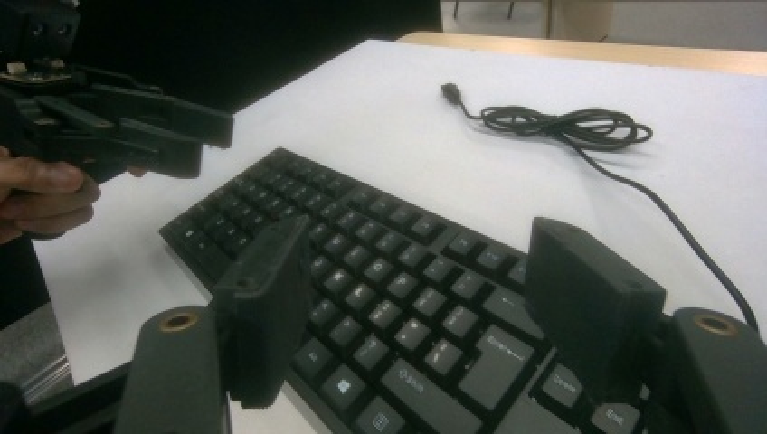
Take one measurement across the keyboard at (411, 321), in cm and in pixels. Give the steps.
Physical size ≈ 12.3 cm
Edge pixels: (312, 407), (499, 245)
Size in pixels = √((499 - 312)² + (407 - 245)²) = 247 px
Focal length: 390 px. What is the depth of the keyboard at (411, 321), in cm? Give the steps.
Distance = focal length · physical size / size in pixels = 390 · 12.3 / 247 = 19.4 cm
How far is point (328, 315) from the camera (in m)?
0.207
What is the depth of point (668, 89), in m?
0.327
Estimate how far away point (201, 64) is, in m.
0.546
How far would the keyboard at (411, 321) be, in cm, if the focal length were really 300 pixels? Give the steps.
Distance = focal length · physical size / size in pixels = 300 · 12.3 / 247 = 14.9 cm
